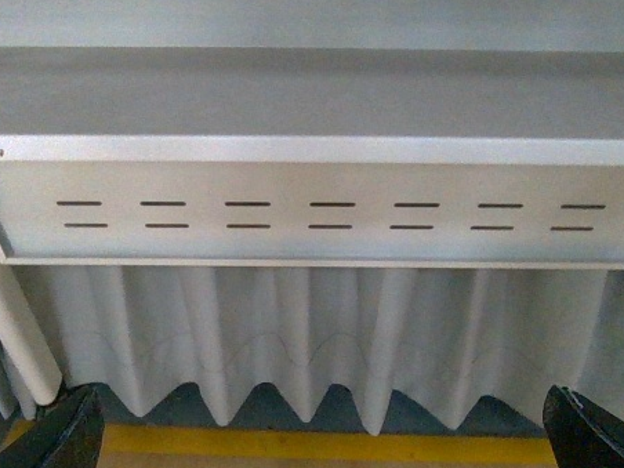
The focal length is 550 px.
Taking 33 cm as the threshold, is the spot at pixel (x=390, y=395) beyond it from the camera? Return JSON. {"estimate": true}
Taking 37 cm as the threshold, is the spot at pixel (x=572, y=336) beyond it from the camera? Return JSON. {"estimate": true}
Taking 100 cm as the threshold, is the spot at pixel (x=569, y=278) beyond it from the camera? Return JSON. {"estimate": false}
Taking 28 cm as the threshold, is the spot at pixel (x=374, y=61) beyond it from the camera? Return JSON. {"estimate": true}
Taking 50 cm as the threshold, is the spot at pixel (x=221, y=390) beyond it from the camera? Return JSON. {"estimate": true}
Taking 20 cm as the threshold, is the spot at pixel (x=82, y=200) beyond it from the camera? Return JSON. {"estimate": true}
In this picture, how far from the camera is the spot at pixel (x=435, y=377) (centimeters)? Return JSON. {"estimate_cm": 79.3}
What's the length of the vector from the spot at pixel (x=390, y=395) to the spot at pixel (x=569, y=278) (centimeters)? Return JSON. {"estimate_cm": 27.5}
